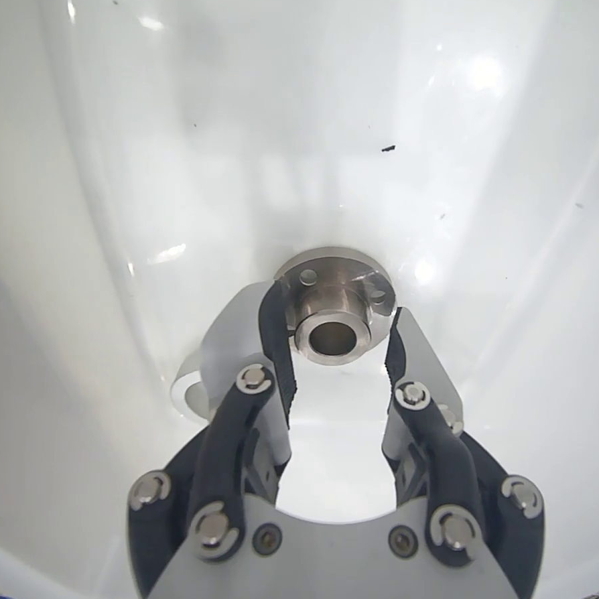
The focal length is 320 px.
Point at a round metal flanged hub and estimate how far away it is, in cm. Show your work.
Location: (342, 303)
Endpoints: (324, 248), (354, 359)
Span in the image = sqrt((354 - 324)^2 + (359 - 248)^2) = 115 px
Real span: about 4.7 cm
Depth = focal length * real span / span in the image = 320 * 4.7 / 115 = 13.1 cm
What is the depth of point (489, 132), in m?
0.102
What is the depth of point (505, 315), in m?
0.152
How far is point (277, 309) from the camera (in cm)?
11.5
